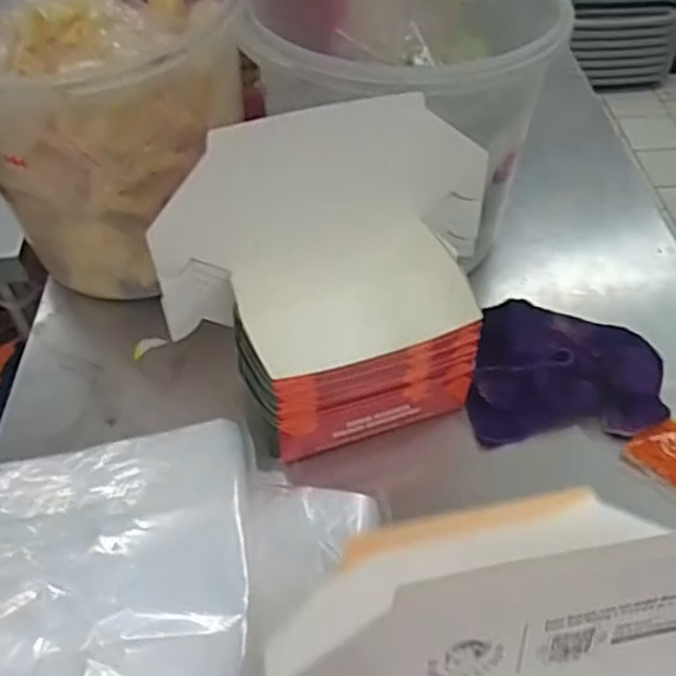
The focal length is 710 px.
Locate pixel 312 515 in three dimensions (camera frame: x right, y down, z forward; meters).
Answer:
(-0.019, 0.134, 0.532)

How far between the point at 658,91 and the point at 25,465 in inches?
93.26

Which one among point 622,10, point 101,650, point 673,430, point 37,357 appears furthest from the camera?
point 622,10

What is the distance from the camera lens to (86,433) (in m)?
0.633

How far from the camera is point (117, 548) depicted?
49.9 cm

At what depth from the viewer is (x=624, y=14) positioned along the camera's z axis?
6.974 feet

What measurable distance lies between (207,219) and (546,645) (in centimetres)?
37.7

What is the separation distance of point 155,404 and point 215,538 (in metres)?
0.199

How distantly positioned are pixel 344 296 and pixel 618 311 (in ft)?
0.968

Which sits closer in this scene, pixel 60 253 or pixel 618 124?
pixel 60 253

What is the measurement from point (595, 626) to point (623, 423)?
321mm

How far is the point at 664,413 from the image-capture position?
0.618m

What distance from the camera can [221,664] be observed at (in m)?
0.440

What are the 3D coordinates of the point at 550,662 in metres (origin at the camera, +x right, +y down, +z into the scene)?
(0.104, 0.159, 0.348)

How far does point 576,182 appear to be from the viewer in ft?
2.786

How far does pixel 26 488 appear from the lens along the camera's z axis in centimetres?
53.0

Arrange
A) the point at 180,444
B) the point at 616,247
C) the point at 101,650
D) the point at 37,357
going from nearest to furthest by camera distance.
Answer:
the point at 101,650 < the point at 180,444 < the point at 37,357 < the point at 616,247

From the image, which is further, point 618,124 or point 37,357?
point 618,124

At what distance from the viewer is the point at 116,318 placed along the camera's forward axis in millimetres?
719

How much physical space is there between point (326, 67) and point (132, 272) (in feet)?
0.958

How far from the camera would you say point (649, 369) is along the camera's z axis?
656 millimetres

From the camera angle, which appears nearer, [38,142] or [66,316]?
[38,142]

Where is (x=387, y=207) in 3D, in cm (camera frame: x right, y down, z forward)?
(4.2, -11.3, 61.0)
